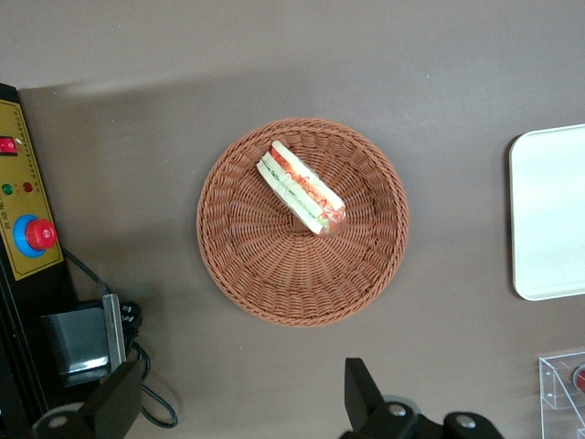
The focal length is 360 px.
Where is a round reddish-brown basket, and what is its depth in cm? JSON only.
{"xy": [291, 276], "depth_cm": 54.3}
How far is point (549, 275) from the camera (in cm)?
55.9
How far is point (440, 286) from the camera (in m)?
0.56
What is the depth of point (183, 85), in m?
0.51
